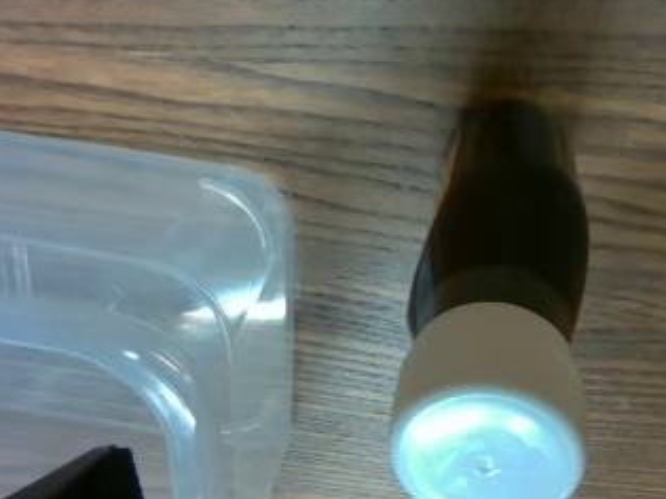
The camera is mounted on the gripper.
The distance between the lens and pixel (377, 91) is 19.2 centimetres.
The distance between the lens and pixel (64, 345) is 26.1 centimetres.
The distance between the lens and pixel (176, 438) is 27.1 centimetres.
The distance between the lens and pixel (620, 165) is 18.5 centimetres.
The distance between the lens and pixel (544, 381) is 9.5 centimetres.
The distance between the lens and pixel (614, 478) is 23.6 centimetres.
